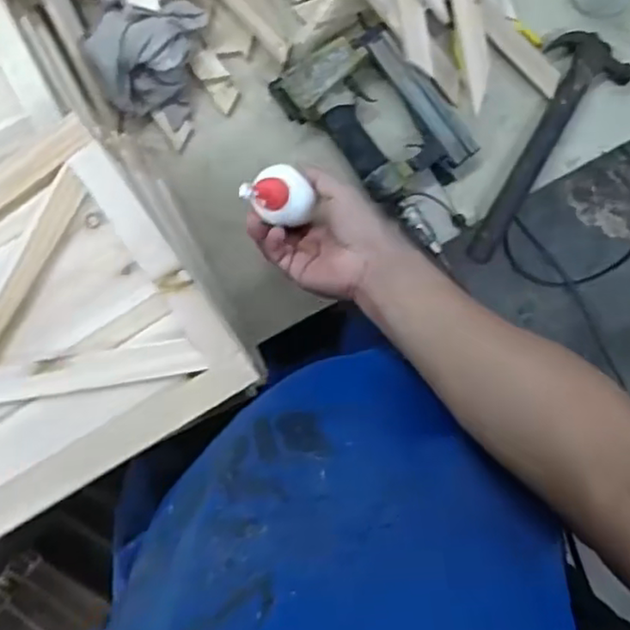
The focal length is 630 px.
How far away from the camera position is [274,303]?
0.703 m

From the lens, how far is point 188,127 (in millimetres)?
669

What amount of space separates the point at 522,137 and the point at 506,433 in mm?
374

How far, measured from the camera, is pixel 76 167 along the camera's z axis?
1.647 feet

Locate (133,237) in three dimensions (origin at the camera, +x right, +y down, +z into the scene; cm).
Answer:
(-14.5, -6.4, 51.4)

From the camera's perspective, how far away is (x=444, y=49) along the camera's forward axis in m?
0.652

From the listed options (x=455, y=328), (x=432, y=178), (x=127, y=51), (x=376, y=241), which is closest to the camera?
(x=455, y=328)

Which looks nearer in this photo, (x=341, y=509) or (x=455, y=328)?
(x=341, y=509)

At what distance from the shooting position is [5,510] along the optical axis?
545 millimetres

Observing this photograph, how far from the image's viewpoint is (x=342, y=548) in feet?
1.123

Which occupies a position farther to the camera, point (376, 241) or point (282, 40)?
point (282, 40)

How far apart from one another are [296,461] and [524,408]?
157 millimetres

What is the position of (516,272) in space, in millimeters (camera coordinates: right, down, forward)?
(430, -93, 1311)

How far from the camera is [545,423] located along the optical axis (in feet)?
1.377

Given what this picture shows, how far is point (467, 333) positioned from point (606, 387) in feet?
0.329

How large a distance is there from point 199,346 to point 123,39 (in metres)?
0.319

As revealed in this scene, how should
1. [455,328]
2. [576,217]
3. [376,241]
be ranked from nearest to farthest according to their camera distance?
1. [455,328]
2. [376,241]
3. [576,217]

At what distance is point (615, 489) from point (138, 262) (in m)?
0.378

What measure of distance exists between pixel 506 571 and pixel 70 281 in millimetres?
387

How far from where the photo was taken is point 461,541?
13.50 inches

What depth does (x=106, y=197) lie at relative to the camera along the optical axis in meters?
0.503

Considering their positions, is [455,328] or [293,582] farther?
[455,328]

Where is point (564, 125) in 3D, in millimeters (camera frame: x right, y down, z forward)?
(265, -200, 628)
